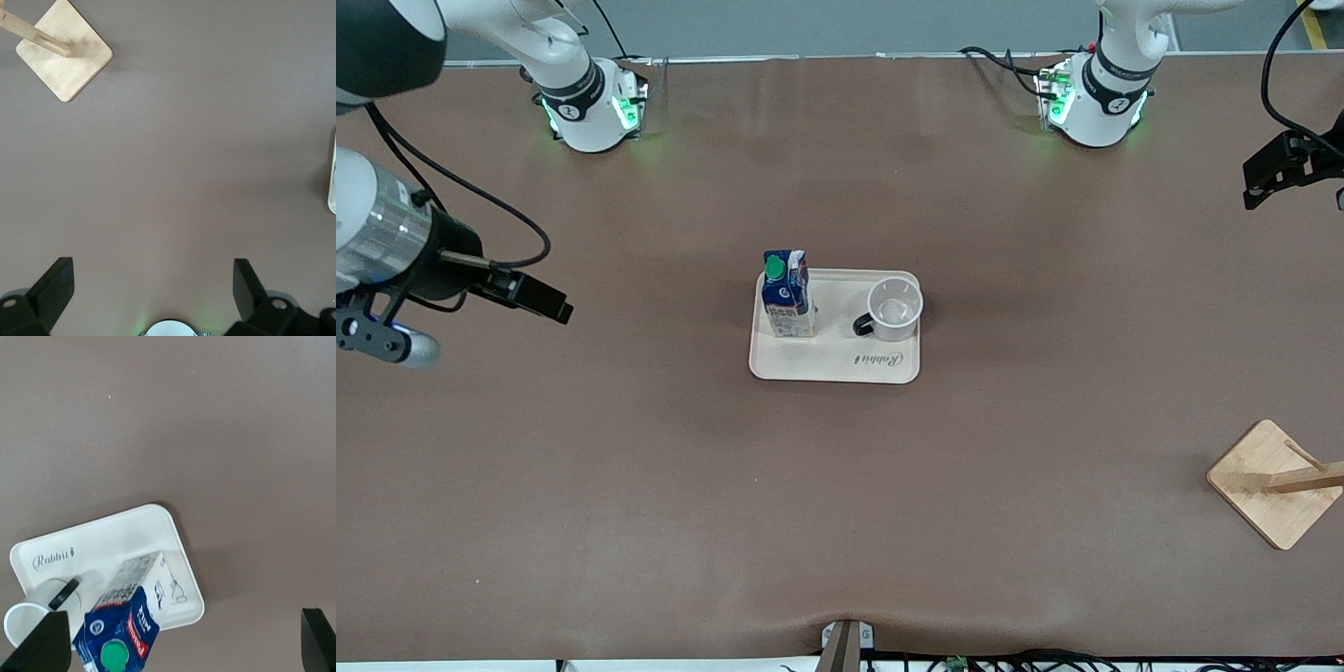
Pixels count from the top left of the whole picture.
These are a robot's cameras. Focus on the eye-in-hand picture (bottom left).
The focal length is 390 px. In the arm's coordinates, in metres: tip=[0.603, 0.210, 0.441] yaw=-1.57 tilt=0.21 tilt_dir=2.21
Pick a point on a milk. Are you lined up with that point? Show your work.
Milk: pixel (123, 634)
Where the gripper would land: (250, 443)
Offset right in the picture ≈ -0.138 m
Offset up in the picture ≈ -0.200 m
Picture right, in the arm's axes = (cos(yaw), sin(yaw)) = (cos(-1.57), sin(-1.57)) = (0.001, -1.000)
Picture up, in the arm's axes = (-sin(yaw), cos(yaw)) = (1.000, 0.001)
Move = offset right * picture right + offset up * picture up = -0.138 * (0.001, -1.000) + (-0.200) * (1.000, 0.001) = (-0.200, 0.138) m
Goal = tip + move = (0.603, 0.210) + (-0.200, 0.138) = (0.403, 0.348) m
Distance to move = sqrt((-0.200)^2 + 0.138^2) = 0.243 m
Lined up (within 0.02 m)? 0.243 >= 0.02, so no
